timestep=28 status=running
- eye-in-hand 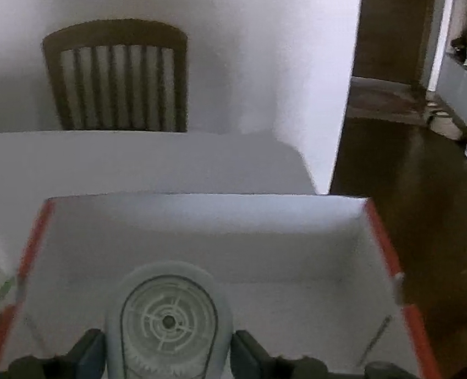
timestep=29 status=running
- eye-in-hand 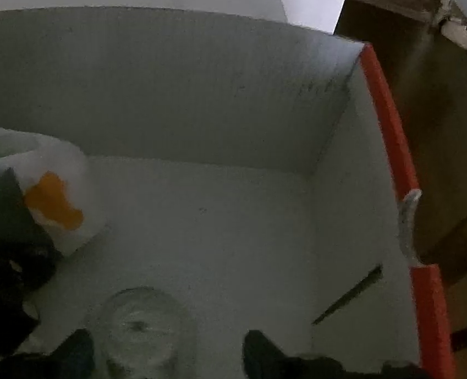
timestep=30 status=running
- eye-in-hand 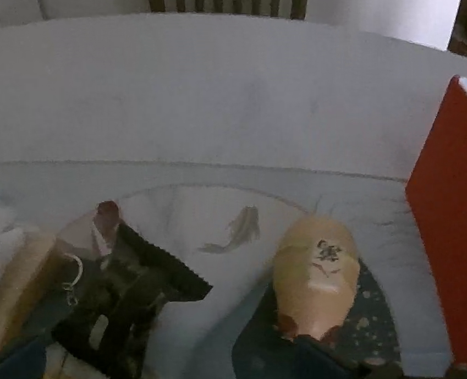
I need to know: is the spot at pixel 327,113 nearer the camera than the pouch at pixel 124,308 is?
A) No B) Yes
A) No
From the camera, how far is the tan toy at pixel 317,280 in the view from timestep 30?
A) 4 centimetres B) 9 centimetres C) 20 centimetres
C) 20 centimetres
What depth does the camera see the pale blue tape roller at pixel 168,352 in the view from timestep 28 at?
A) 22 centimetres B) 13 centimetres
B) 13 centimetres
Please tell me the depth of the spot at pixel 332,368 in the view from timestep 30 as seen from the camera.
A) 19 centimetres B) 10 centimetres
B) 10 centimetres
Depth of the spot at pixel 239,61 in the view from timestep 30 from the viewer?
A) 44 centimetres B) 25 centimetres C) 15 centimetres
A) 44 centimetres
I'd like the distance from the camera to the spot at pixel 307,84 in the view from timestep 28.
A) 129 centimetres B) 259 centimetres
A) 129 centimetres
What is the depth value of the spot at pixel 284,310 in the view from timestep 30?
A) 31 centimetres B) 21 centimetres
B) 21 centimetres
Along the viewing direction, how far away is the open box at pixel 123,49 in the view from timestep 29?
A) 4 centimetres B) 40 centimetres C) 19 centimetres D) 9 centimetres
C) 19 centimetres
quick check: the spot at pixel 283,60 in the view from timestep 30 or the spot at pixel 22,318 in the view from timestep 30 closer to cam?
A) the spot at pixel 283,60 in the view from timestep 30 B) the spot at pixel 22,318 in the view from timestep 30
B) the spot at pixel 22,318 in the view from timestep 30
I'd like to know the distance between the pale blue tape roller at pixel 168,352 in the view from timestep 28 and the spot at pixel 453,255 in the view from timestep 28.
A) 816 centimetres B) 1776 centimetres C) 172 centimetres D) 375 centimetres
C) 172 centimetres
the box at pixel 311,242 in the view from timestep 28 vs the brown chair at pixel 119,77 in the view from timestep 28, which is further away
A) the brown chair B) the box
A) the brown chair
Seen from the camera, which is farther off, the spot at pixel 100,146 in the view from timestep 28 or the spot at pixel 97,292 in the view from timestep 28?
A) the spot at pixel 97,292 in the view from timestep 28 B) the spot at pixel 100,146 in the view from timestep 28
B) the spot at pixel 100,146 in the view from timestep 28
